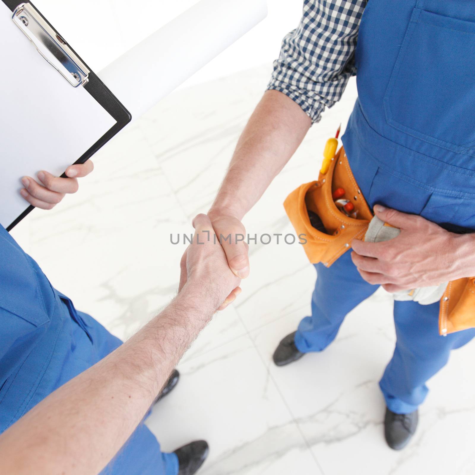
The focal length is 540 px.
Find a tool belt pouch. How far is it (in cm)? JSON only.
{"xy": [328, 213], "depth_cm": 80.8}
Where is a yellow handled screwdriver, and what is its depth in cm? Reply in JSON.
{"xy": [329, 151], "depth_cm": 81.1}
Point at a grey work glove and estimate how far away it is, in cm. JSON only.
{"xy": [410, 294], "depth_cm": 76.4}
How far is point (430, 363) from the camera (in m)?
0.867
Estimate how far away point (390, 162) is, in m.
0.684
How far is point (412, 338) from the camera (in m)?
0.842
